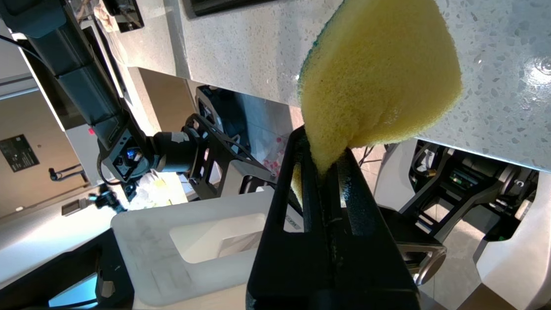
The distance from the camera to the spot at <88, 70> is 53 cm.
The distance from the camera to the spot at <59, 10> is 47 cm.
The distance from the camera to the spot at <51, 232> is 324 cm.
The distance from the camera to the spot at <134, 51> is 96 cm.
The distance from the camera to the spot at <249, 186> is 57 cm.
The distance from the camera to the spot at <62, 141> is 341 cm.
